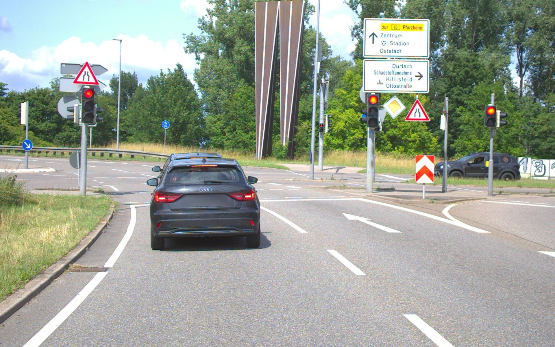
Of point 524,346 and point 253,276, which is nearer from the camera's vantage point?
point 524,346

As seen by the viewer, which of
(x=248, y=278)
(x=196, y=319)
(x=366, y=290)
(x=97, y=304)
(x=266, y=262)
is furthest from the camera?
(x=266, y=262)

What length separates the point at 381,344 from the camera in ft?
26.0

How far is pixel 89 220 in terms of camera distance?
18938 millimetres

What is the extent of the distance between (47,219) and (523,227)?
9478mm

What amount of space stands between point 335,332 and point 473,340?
121 cm

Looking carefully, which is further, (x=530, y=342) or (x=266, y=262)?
(x=266, y=262)

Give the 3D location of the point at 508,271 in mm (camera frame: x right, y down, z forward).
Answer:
(3026, 1314, 12871)

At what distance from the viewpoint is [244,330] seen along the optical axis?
8.68m

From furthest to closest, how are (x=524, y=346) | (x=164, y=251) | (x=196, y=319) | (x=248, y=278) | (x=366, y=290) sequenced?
(x=164, y=251) > (x=248, y=278) > (x=366, y=290) > (x=196, y=319) > (x=524, y=346)

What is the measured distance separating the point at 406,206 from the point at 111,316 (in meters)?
16.7

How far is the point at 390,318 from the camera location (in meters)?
9.18

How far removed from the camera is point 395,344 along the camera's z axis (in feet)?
25.7

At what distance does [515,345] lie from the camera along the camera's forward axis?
8.03 metres

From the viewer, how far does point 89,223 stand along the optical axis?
59.0ft

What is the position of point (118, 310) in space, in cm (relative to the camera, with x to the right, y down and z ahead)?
(-154, 136, 970)

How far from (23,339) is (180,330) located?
1.32 m

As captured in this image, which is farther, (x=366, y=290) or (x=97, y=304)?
(x=366, y=290)

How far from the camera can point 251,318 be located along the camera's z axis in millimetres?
9152

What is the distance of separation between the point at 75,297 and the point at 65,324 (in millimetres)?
1698

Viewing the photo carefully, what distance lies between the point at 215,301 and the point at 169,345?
7.35 feet

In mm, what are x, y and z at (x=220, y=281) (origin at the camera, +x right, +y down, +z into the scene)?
(-650, 1310, 11706)

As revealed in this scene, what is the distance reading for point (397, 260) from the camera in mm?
14127
